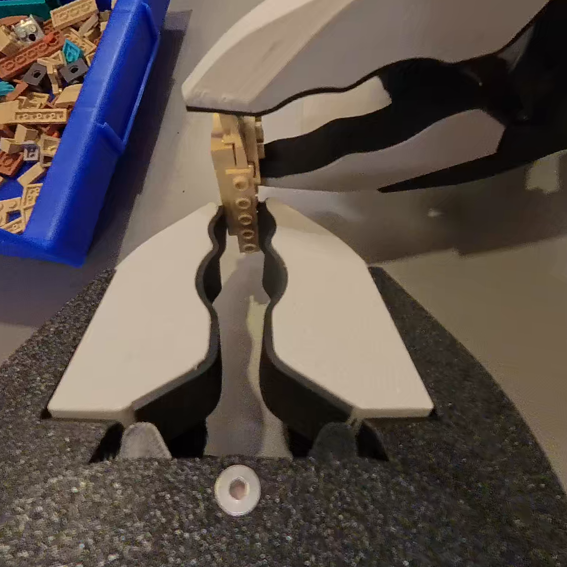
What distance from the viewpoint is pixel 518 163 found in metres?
0.139

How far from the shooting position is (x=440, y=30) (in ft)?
0.279

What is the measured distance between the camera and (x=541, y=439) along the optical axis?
0.556ft

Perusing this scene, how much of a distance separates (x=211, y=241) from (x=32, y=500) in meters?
0.067

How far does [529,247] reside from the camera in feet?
0.617

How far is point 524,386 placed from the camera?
0.174 m

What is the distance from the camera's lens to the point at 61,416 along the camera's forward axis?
0.205ft

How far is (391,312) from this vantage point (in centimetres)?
8.7

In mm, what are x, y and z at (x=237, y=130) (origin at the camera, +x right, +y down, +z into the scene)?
(-14, -44, 101)

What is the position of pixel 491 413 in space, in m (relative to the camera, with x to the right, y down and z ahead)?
(0.033, 0.020, 0.070)

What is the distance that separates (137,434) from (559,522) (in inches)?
2.34

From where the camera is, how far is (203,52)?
222 millimetres

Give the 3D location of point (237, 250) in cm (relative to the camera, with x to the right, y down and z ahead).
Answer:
(-2.5, -1.8, 19.0)

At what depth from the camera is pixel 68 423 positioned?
62mm

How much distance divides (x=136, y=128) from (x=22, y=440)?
0.198 meters
